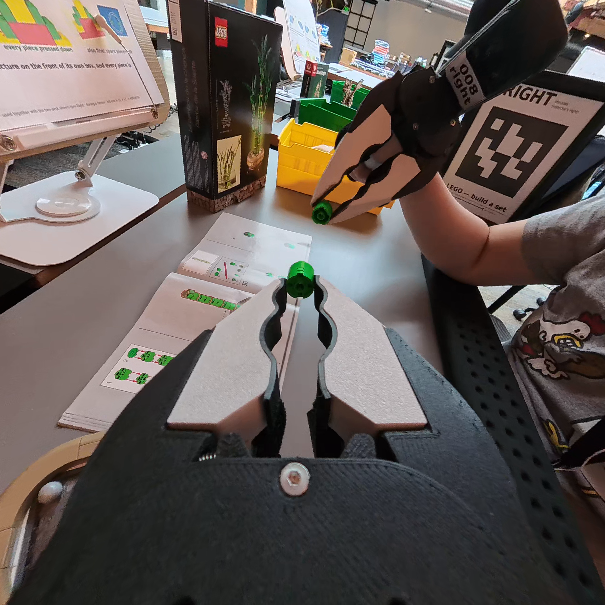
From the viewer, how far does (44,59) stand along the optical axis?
0.808 ft

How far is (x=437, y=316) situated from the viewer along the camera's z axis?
40.7cm

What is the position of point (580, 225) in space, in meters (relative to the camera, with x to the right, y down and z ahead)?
(0.359, -0.099, 0.328)

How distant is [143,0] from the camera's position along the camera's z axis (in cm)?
404.6

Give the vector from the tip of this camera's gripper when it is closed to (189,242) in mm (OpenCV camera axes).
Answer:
(-176, -81, 246)

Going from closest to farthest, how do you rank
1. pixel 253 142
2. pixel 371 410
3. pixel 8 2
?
pixel 371 410 < pixel 8 2 < pixel 253 142

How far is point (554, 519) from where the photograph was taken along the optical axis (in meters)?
0.230

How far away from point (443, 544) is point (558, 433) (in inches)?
15.47

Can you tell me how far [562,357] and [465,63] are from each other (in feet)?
1.102

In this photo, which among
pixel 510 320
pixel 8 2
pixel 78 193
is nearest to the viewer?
pixel 8 2

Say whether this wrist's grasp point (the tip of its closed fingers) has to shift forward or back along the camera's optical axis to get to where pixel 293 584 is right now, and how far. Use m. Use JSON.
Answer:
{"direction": "back", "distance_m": 0.114}

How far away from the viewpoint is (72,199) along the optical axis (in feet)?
1.264

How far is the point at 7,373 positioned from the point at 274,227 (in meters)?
0.395

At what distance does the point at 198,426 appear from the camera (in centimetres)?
6.4

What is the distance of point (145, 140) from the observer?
2.039 meters

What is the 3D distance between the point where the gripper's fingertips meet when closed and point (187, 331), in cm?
19.5

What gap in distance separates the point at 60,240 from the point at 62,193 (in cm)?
11.6

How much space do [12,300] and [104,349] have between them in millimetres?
131

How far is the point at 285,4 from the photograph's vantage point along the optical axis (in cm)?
106.0

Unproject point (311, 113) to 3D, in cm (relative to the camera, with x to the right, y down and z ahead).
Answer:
(2.8, -58.2, 78.3)

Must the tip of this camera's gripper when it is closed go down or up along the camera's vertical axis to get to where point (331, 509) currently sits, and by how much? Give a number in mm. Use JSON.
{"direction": "down", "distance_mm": 52}

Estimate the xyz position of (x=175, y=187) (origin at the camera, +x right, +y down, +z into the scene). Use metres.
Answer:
(-0.250, -0.226, 0.500)

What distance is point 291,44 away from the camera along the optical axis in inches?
43.31

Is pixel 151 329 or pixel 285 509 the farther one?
pixel 151 329

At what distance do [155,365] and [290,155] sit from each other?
501 millimetres

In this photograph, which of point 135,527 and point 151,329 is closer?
point 135,527

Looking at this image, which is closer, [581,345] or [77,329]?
[77,329]
